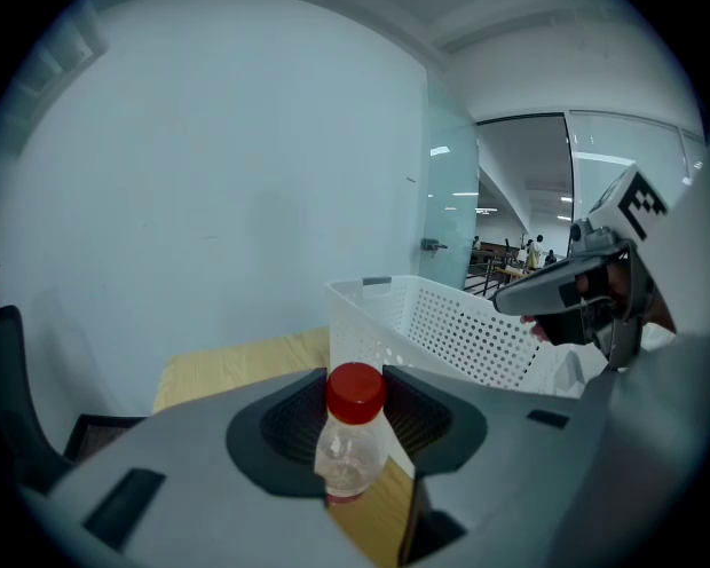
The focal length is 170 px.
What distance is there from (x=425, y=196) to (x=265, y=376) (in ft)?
3.953

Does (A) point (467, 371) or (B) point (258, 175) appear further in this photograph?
(B) point (258, 175)

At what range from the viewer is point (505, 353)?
24.9cm

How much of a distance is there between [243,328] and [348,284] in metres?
0.627

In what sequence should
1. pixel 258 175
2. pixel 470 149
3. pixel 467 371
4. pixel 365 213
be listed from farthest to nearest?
pixel 470 149 > pixel 365 213 > pixel 258 175 > pixel 467 371

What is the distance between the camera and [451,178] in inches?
42.24

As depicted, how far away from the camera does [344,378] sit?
0.093 m

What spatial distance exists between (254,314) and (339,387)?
2.442 ft

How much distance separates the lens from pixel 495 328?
0.271 meters

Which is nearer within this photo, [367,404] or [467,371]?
[367,404]

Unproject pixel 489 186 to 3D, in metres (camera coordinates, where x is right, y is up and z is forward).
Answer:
(2.248, 1.640, 2.237)

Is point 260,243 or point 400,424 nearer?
point 400,424

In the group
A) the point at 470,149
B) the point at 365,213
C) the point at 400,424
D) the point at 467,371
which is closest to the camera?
the point at 400,424

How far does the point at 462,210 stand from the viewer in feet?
3.980

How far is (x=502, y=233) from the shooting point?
10.295ft

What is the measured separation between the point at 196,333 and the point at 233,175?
65.2cm

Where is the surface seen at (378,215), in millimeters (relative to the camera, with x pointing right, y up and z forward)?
(129, 374, 907)

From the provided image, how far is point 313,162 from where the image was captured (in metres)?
0.644

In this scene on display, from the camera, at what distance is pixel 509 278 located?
2423 mm

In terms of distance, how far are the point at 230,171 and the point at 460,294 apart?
2.704 feet

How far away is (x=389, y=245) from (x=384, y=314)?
2.292ft

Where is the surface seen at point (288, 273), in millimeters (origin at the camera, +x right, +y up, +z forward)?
(-294, 48, 730)

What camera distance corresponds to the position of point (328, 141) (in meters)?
0.642
